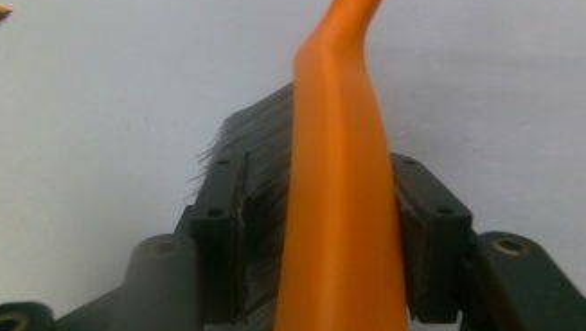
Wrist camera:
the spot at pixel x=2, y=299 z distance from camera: 134 mm.
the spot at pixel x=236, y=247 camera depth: 77 mm.
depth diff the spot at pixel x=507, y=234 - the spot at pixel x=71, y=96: -127 mm.
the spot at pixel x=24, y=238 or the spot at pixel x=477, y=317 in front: The spot at pixel x=477, y=317.
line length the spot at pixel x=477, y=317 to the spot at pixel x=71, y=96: 211 mm.
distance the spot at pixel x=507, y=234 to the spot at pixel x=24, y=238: 165 mm.
